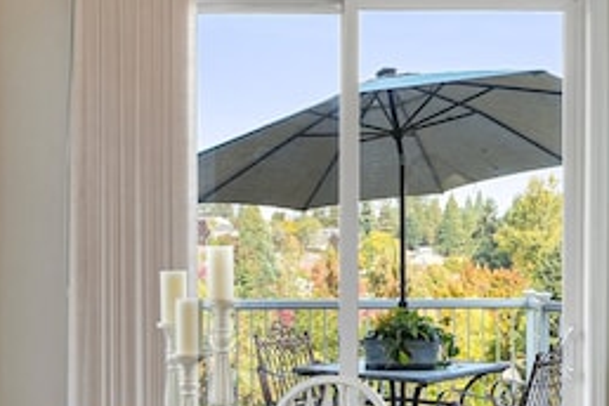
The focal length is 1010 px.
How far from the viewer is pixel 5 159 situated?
146 inches

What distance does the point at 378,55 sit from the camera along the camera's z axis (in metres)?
3.76

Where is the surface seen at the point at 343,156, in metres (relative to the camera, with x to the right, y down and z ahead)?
(0.15, -0.17, 3.74)

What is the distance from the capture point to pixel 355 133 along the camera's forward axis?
3751 millimetres

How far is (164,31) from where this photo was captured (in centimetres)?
361

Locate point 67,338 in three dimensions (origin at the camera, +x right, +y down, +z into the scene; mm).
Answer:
(-858, 494, 3670)

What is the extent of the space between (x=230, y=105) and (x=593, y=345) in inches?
62.9

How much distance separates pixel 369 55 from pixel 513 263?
3.09 feet

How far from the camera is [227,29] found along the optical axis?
3781 mm

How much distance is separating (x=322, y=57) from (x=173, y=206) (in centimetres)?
79

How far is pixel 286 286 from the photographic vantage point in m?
3.75

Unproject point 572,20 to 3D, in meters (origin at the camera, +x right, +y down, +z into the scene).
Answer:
(0.99, -0.67, 3.72)

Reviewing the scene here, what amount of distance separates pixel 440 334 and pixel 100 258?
4.17ft

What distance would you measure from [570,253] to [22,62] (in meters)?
2.12

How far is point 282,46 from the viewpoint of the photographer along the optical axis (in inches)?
149

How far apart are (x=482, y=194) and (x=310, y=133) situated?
0.68 metres

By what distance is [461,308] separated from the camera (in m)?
3.73

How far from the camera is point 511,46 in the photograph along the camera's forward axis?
376cm
